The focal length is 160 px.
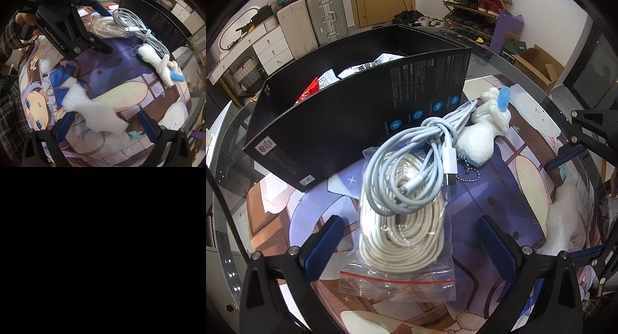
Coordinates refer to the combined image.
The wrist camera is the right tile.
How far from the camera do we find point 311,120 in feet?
0.241

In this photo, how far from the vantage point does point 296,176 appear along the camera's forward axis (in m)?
0.097

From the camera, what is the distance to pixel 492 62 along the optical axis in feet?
0.825

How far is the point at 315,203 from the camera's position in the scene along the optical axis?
0.116 metres

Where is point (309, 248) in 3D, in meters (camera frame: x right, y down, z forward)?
(-0.055, 0.042, 0.065)

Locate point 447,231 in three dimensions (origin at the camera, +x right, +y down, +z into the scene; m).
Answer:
(0.025, 0.042, 0.103)

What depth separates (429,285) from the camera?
0.087 metres

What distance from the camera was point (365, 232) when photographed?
0.091 m

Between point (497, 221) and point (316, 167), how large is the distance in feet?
0.496

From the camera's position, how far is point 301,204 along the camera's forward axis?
0.376ft

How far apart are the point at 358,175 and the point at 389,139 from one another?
0.051 meters

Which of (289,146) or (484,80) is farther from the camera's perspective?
(484,80)

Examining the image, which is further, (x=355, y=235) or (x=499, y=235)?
(x=355, y=235)

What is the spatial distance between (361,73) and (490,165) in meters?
0.128

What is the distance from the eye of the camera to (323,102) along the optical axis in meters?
0.071

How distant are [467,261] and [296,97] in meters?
0.240

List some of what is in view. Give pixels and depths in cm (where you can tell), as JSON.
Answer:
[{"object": "black open box", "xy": [350, 123], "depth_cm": 9.4}, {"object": "bundled grey USB cable", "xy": [412, 164]}, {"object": "round glass table", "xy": [528, 85]}]

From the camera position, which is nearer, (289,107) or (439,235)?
(439,235)
